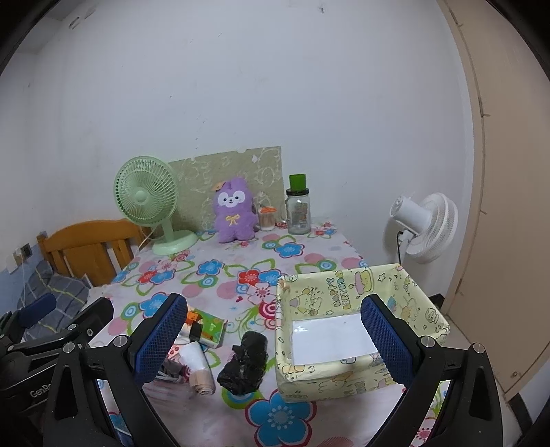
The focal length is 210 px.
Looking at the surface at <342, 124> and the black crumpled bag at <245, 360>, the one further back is the surface at <342, 124>.
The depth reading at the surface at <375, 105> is 648 mm.
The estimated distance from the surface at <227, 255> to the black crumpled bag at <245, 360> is 378 mm.
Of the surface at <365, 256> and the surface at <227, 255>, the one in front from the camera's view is the surface at <227, 255>.
